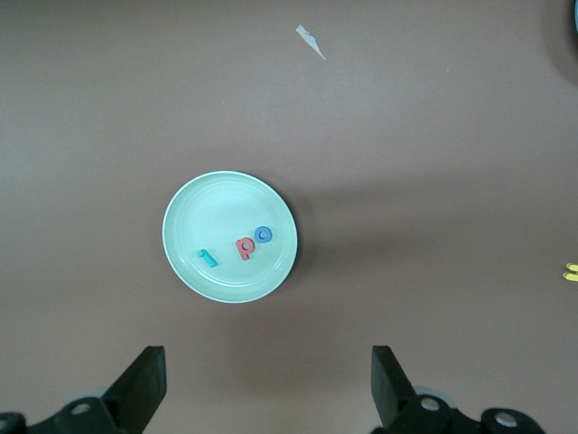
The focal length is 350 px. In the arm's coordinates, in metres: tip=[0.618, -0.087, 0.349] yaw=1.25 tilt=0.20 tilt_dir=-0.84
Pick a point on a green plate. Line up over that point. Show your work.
Green plate: at (218, 210)
Where the gripper would land: (308, 201)
Gap right in the image ≈ -0.133 m
Gap up in the image ≈ -0.013 m
Image right, in the arm's axes = (cos(yaw), sin(yaw)) = (cos(1.25), sin(1.25)) = (0.315, 0.949)
Image up, in the arm's axes = (-sin(yaw), cos(yaw)) = (-0.949, 0.315)
Move = gap right × image right + gap up × image up = -0.133 × (0.315, 0.949) + (-0.013) × (-0.949, 0.315) = (-0.030, -0.130) m
New position = tip + move = (0.618, -0.087) + (-0.030, -0.130) = (0.588, -0.217) m
Length of the move = √((-0.030)² + (-0.130)²) = 0.133 m
Lined up to begin with (within 0.02 m)? 0.133 ≥ 0.02, so no
